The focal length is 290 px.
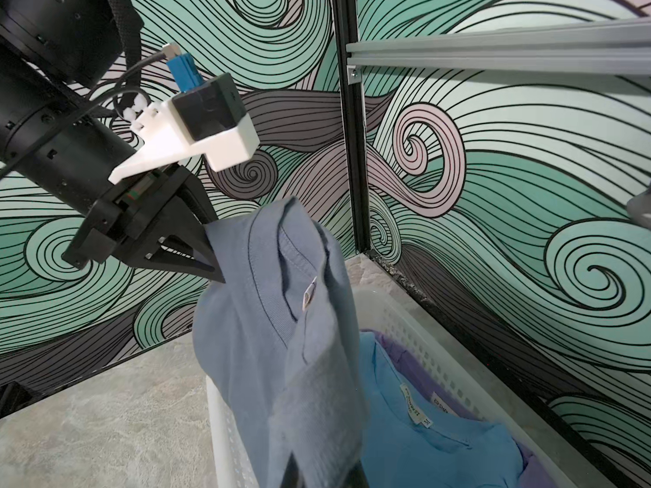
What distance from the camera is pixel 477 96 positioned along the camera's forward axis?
14.01 inches

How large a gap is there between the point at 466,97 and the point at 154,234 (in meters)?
0.38

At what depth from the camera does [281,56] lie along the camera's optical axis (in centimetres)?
49.8

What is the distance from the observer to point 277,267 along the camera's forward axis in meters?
0.21

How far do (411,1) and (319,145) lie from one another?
264mm

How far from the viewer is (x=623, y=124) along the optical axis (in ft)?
0.83

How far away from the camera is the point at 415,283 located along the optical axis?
23.22 inches

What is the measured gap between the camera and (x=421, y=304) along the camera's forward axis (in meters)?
0.57

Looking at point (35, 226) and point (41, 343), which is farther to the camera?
point (41, 343)

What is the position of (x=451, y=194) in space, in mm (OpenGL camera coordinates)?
(187, 69, -445)

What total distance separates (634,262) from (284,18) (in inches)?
21.35

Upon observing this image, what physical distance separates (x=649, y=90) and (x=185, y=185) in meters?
0.37

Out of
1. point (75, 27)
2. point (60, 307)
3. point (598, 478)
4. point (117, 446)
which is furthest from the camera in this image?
point (60, 307)

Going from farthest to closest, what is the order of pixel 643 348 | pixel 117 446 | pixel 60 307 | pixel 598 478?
pixel 60 307
pixel 117 446
pixel 598 478
pixel 643 348

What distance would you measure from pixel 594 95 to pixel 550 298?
21.2 cm

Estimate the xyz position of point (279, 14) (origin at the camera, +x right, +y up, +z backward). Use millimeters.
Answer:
(-75, 347, -471)

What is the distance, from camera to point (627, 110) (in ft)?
0.81

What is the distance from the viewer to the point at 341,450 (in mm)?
78

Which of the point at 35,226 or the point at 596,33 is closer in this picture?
the point at 596,33

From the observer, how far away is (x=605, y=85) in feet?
0.83

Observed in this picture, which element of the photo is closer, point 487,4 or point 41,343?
point 487,4

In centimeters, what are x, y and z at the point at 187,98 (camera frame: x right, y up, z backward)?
(-7.8, 7.6, -16.3)

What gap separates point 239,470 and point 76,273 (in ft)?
1.42
